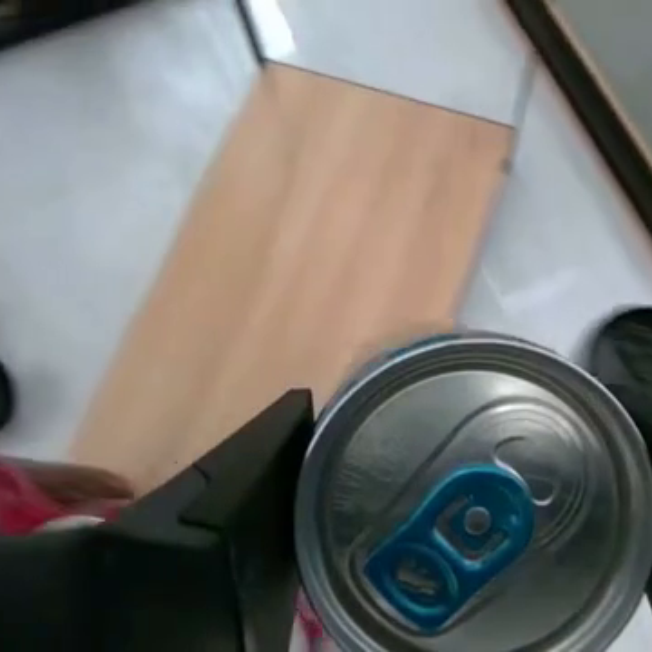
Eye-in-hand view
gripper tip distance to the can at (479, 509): 0.029 metres
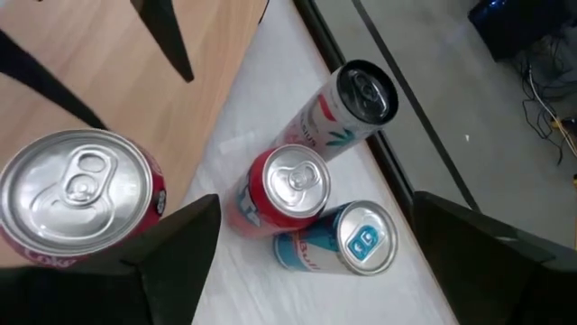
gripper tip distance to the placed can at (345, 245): 0.100 metres
